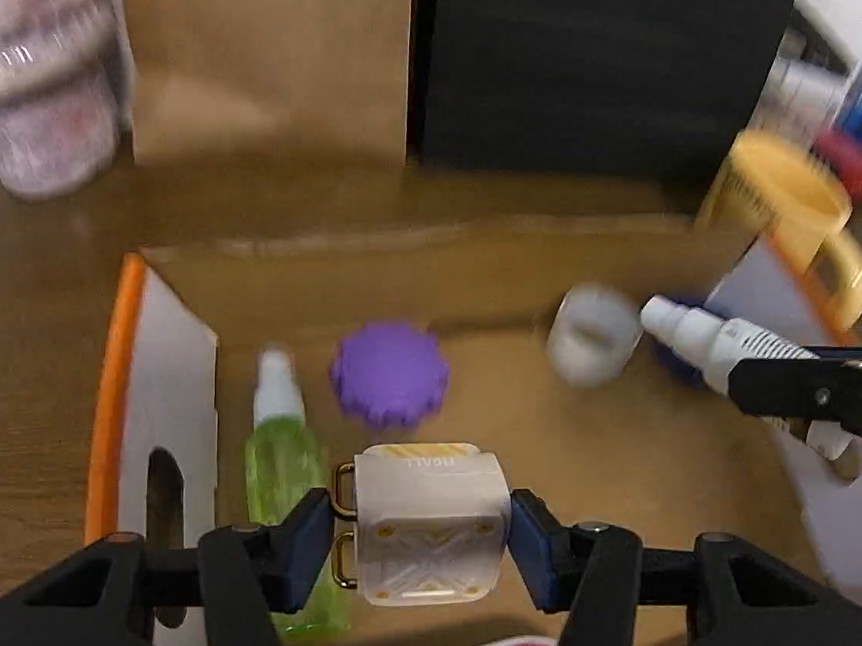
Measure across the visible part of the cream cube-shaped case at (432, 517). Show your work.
Real size ~ 4.7 cm
Edge pixels: (430, 443), (435, 605)
Apparent size = sqrt((435 - 430)**2 + (605 - 443)**2) = 162 px
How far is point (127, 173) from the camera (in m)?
0.37
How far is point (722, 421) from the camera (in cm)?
28.2
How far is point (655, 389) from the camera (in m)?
0.29
